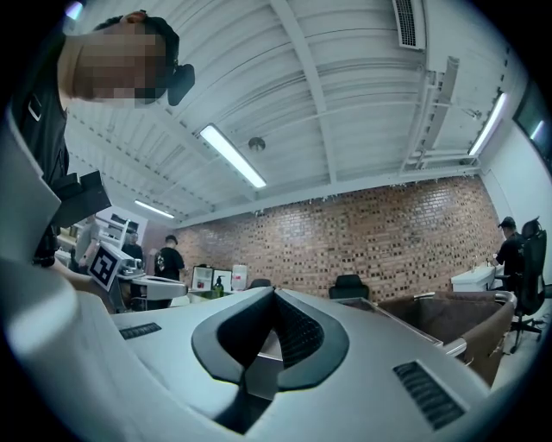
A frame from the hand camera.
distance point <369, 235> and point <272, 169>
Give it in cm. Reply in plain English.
About 240 centimetres apart.

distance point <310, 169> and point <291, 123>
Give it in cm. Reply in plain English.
About 120 centimetres apart.

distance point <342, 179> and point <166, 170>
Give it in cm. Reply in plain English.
About 463 centimetres apart.

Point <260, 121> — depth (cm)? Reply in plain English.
Maybe 181 centimetres.

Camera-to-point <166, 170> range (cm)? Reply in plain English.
283 centimetres or so.

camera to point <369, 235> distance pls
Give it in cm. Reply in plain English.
Point <369, 235> sits about 202 centimetres away.

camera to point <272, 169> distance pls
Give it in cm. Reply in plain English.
About 282 centimetres from the camera.

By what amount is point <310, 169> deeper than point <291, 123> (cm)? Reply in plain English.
That's about 99 centimetres.

